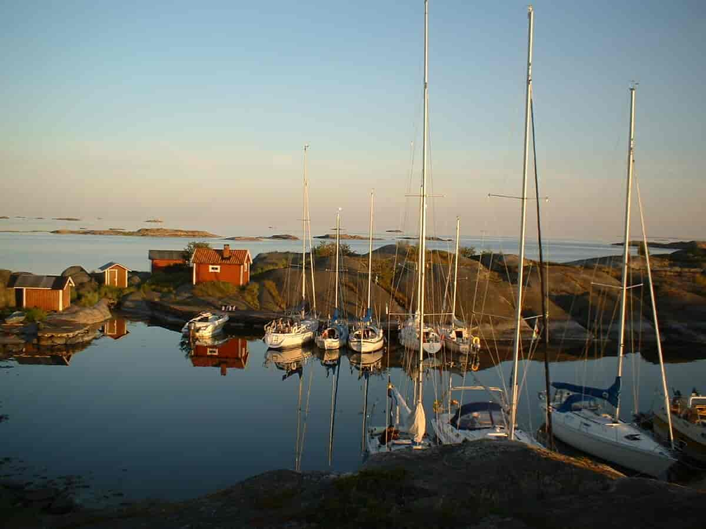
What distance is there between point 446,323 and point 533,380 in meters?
11.5

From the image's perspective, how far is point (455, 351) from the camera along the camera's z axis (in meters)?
33.4

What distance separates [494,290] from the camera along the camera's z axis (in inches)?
1746

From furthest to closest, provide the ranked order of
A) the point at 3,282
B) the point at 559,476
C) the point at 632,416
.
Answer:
the point at 3,282, the point at 632,416, the point at 559,476

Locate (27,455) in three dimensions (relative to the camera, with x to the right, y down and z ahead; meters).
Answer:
(-9.01, 5.28, 16.78)

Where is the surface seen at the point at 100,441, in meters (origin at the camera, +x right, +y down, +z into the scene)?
(-7.71, 5.40, 18.52)

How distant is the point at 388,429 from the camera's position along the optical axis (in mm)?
16641

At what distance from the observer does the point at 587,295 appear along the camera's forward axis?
4684cm

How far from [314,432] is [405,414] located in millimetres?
4497

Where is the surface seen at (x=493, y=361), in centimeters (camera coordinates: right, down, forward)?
(753, 522, 3253)

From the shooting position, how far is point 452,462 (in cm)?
1118

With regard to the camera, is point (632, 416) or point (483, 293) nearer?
point (632, 416)

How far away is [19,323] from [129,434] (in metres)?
19.7

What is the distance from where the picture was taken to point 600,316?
42.0 m

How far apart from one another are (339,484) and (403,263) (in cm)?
4170

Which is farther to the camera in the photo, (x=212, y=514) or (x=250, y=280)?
(x=250, y=280)

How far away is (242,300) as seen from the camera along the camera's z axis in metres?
44.5

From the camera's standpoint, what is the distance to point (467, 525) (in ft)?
28.2

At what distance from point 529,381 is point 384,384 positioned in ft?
21.7

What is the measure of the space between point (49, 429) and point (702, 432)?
19729 millimetres

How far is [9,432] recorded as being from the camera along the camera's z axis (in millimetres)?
18688

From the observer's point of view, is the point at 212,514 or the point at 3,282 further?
the point at 3,282

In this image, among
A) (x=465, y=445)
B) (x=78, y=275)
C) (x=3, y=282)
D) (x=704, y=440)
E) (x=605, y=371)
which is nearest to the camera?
(x=465, y=445)
